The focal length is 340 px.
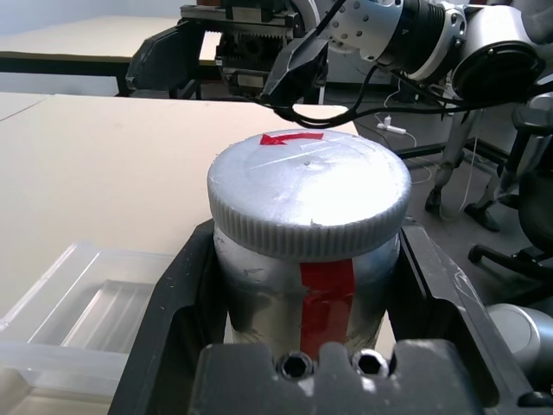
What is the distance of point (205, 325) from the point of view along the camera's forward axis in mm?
83

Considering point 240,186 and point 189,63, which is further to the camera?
point 189,63

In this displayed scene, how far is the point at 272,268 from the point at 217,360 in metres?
0.03

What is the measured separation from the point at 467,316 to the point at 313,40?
0.18 meters

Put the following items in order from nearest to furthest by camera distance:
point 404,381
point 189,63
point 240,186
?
point 404,381, point 240,186, point 189,63

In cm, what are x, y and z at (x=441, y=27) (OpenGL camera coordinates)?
(14.0, 15.7, -28.9)

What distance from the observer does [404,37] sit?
29.3 cm

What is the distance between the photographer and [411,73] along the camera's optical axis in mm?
323

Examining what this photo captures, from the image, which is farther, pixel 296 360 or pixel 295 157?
pixel 295 157

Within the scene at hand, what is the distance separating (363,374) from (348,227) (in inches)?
1.12

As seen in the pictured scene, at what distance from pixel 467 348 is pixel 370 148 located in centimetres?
5.8

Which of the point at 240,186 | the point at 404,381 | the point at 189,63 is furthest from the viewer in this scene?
the point at 189,63

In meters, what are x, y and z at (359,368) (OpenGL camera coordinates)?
(0.015, -0.029, -0.061)

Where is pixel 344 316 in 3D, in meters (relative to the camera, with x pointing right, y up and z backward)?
(0.017, -0.028, -0.087)

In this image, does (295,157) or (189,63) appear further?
(189,63)

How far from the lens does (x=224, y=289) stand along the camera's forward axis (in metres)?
0.10

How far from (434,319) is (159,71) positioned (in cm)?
19.5

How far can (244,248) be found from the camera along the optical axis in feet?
0.27

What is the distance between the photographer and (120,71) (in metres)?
1.17

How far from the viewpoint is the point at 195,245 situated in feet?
0.32

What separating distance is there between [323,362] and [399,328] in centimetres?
4.2

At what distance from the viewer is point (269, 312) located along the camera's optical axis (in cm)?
8.7

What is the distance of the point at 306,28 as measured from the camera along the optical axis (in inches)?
9.29
